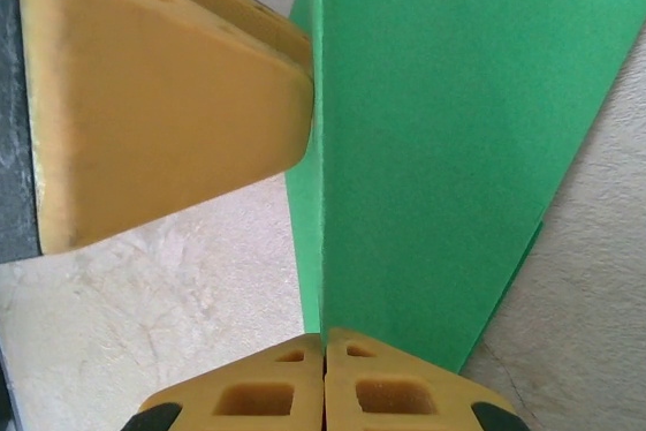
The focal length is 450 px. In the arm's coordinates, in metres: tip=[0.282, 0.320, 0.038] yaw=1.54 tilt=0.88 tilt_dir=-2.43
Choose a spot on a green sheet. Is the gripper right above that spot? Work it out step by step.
Green sheet: at (473, 35)
Going straight down, the gripper lands at: (381, 336)
Gap right in the image ~ 0.025 m
Gap up in the image ~ 0.071 m
Image right, in the arm's axes = (cos(yaw), sin(yaw)) = (cos(1.54), sin(1.54)) = (0.031, 1.000)
Image up, in the arm's axes = (-sin(yaw), cos(yaw)) = (-1.000, 0.031)
Move = gap right * image right + gap up * image up = 0.025 * (0.031, 1.000) + 0.071 * (-1.000, 0.031) = (-0.070, 0.027) m
Goal = tip + move = (0.282, 0.320) + (-0.070, 0.027) = (0.212, 0.347) m
Length of the move = sqrt((-0.070)**2 + 0.027**2) = 0.075 m
Lined up (within 0.02 m)? 0.075 >= 0.02, so no
